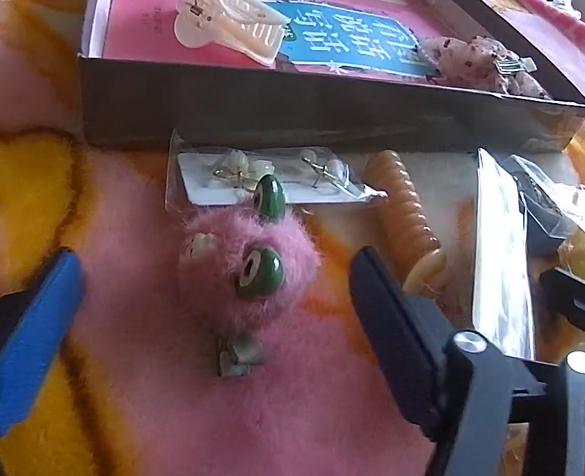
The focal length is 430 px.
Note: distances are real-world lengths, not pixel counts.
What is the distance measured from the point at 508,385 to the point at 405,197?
102mm

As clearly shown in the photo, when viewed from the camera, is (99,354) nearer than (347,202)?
Yes

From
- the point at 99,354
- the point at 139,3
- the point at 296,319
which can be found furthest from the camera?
the point at 139,3

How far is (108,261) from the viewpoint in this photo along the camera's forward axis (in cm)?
12.2

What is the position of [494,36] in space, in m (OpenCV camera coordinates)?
(0.177, -0.153, 0.301)

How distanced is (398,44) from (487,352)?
25.0cm

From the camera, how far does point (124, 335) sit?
111 mm

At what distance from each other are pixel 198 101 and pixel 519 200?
0.140 metres

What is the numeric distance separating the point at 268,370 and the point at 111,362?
4.4cm

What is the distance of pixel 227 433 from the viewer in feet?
0.350

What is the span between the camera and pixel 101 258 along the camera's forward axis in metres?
0.122

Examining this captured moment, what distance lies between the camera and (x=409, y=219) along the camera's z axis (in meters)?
0.157

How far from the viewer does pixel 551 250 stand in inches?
7.30

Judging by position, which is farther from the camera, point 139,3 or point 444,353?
point 139,3

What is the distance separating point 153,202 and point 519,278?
0.438 feet

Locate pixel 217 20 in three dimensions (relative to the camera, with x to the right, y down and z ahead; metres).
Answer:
(-0.035, -0.108, 0.192)

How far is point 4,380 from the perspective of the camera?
0.063 m

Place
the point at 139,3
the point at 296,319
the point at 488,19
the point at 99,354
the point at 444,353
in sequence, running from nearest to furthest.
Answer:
the point at 444,353 < the point at 99,354 < the point at 296,319 < the point at 139,3 < the point at 488,19

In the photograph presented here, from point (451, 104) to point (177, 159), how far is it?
0.124 metres

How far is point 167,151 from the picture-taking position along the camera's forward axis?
15.9 cm

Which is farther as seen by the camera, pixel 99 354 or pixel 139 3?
pixel 139 3

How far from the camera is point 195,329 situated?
0.396ft

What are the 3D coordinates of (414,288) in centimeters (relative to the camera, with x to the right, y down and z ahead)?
(3.9, 1.7, 13.3)
